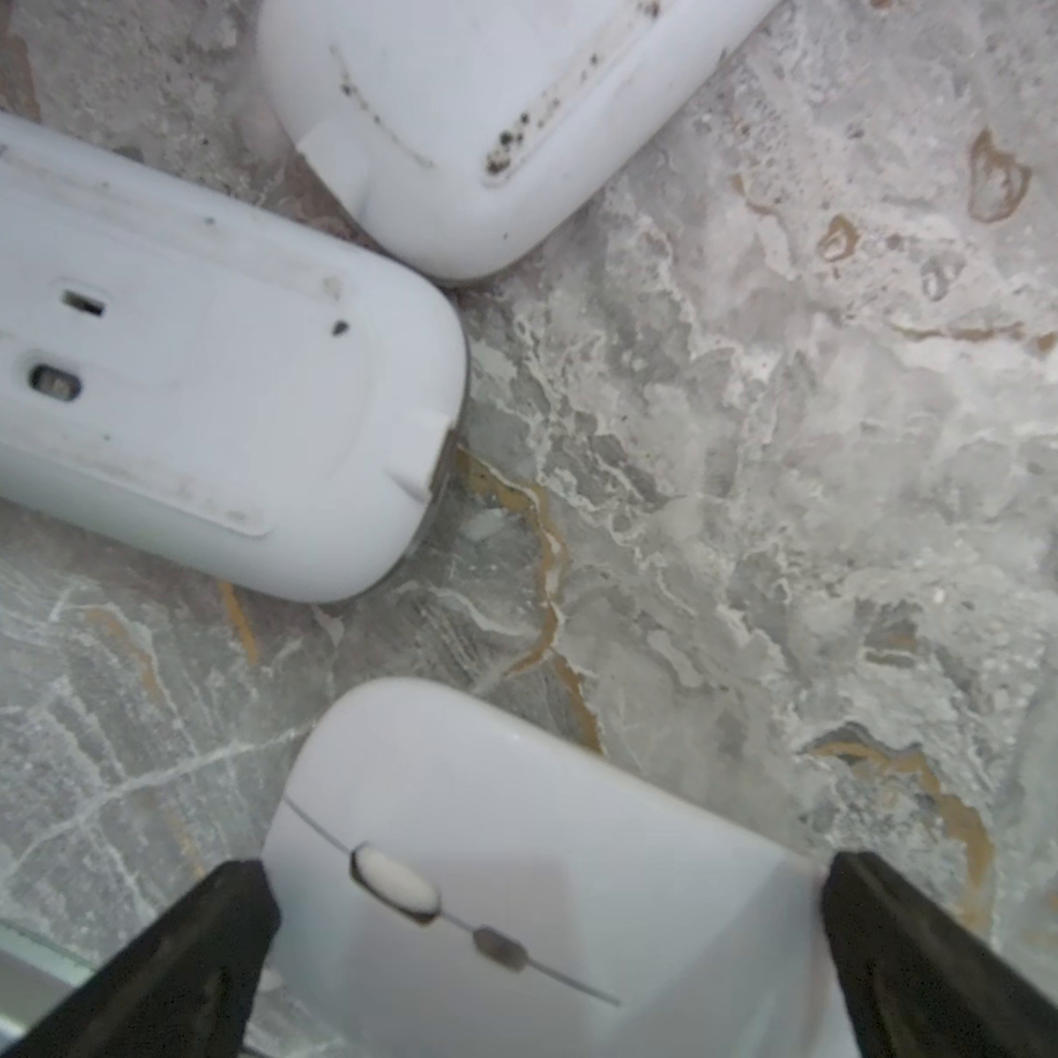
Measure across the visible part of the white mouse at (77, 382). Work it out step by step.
Physical size ≈ 5.1 cm
Edges: (31, 506), (158, 172)
Size in pixels = √((158 - 31)² + (506 - 172)²) = 357 px
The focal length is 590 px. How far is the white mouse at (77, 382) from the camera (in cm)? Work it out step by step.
Distance from the camera = focal length × physical size / size in pixels = 590 × 5.1 / 357 = 8.4 cm
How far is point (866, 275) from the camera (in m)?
0.114
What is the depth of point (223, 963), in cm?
7.9
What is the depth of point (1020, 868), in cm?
11.7
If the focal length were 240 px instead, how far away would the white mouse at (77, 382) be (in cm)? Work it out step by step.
Distance from the camera = focal length × physical size / size in pixels = 240 × 5.1 / 357 = 3.4 cm
